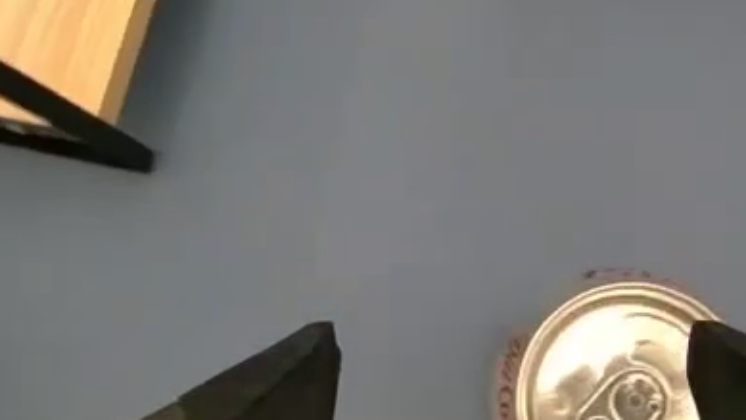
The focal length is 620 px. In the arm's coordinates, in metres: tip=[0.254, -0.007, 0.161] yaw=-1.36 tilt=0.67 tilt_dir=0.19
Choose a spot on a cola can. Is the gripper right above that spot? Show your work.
Cola can: at (622, 403)
Where the gripper would land: (476, 414)
Gap right in the image: about 0.028 m
Gap up in the image: about -0.006 m
Image right, in the arm's axes = (cos(yaw), sin(yaw)) = (cos(-1.36), sin(-1.36)) = (0.209, -0.978)
Image up, in the arm's axes = (-sin(yaw), cos(yaw)) = (0.978, 0.209)
Move = gap right * image right + gap up * image up = 0.028 * (0.209, -0.978) + (-0.006) * (0.978, 0.209) = (0.000, -0.029) m
Goal = tip + move = (0.254, -0.007) + (0.000, -0.029) = (0.254, -0.036) m
Distance to move = sqrt(0.000^2 + (-0.029)^2) = 0.029 m
Lined up (within 0.02 m)? 0.029 >= 0.02, so no
